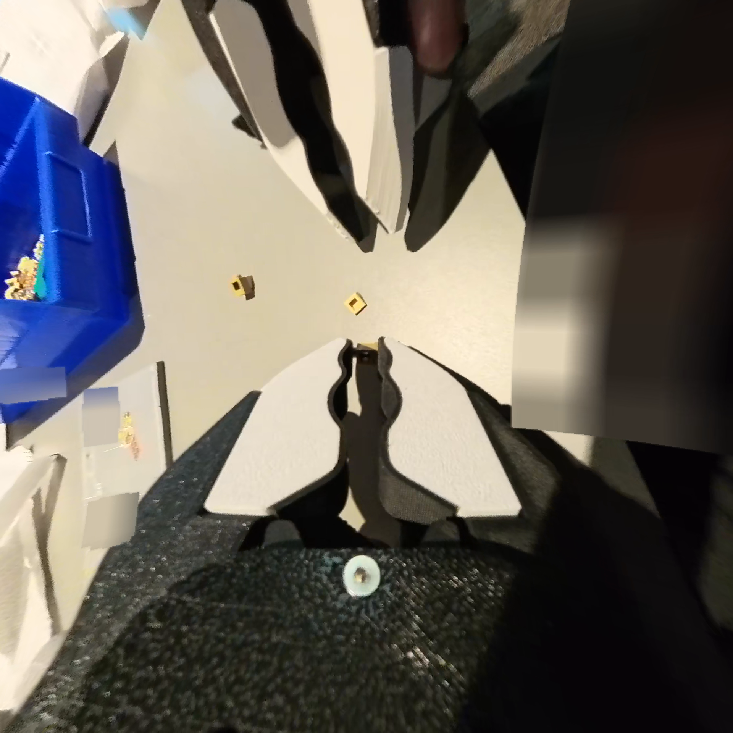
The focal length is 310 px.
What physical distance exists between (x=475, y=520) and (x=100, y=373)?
0.342 m

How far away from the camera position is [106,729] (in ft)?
0.117

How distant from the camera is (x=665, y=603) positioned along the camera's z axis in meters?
0.095

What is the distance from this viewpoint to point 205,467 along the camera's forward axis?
71 millimetres

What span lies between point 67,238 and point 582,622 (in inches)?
13.40

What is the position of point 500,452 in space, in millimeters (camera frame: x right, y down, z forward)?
(33, 21, 75)

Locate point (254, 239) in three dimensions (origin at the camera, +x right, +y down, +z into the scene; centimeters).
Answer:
(-7.1, -8.1, 19.6)

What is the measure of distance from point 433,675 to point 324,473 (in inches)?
1.51

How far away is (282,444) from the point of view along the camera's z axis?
3.02 inches

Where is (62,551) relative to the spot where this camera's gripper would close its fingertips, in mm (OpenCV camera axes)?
(-280, 182, 141)

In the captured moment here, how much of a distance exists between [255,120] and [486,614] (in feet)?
0.571

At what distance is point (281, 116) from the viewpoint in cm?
11.9

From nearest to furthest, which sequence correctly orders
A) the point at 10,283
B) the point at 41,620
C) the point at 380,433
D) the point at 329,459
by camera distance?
1. the point at 329,459
2. the point at 380,433
3. the point at 41,620
4. the point at 10,283

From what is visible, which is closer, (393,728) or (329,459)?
(393,728)

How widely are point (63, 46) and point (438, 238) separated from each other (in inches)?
16.77

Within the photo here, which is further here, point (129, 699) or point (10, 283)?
point (10, 283)

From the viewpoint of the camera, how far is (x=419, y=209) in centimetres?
14.4

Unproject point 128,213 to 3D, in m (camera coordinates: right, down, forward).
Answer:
(-0.214, -0.137, 0.276)

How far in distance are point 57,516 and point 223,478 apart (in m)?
0.366

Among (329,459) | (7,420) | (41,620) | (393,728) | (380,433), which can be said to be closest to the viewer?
(393,728)

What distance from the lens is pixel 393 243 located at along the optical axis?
14.9 cm

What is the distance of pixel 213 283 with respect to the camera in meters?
0.212

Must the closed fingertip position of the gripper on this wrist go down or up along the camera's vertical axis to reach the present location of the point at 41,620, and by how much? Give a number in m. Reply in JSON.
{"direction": "down", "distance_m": 0.236}

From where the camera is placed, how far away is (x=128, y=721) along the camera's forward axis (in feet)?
0.119

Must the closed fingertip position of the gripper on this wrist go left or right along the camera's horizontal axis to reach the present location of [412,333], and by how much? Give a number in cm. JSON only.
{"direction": "right", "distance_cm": 2.2}

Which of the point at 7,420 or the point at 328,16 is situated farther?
the point at 7,420

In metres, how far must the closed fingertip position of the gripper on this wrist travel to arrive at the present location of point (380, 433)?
0.043
